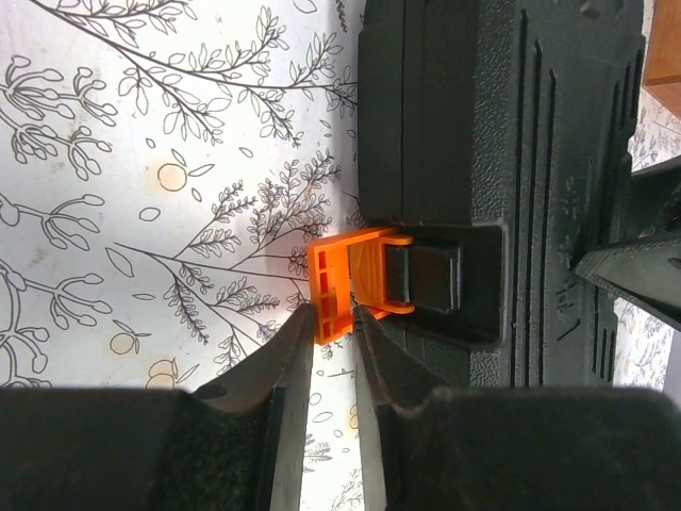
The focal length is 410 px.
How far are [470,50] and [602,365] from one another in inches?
7.24

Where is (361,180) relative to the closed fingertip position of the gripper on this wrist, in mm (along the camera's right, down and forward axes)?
(11, -52, 21)

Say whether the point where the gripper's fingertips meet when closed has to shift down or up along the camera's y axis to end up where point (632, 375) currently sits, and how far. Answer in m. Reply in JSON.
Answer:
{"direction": "down", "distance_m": 0.125}

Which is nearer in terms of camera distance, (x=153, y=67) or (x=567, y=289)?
(x=153, y=67)

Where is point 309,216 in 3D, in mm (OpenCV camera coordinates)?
(-14, -18, 166)

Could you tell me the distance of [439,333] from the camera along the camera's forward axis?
0.151 meters

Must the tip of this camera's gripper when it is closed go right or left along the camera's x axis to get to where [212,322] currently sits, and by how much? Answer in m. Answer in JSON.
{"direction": "left", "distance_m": 0.042}

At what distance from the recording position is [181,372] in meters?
0.141

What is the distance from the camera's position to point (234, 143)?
0.465 feet

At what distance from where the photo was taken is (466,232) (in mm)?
144

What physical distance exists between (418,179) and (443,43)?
1.71 inches

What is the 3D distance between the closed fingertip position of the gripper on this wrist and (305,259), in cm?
2.9

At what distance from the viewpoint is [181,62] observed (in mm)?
127

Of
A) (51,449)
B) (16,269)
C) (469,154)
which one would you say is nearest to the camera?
(51,449)

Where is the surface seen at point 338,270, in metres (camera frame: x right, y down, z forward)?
(-0.001, 0.003, 0.147)

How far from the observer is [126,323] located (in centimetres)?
12.8

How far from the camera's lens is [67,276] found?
116mm

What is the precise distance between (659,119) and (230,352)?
508 millimetres

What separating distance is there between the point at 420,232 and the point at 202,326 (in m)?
0.086

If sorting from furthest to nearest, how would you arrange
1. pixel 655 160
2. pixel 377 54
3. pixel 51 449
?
pixel 655 160
pixel 377 54
pixel 51 449

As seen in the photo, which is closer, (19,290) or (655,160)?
(19,290)

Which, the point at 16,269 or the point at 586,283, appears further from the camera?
the point at 586,283

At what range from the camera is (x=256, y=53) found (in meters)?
0.142

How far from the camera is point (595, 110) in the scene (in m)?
0.176

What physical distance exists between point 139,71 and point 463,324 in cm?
13.4

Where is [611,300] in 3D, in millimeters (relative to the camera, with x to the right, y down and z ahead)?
(141, 21, 216)
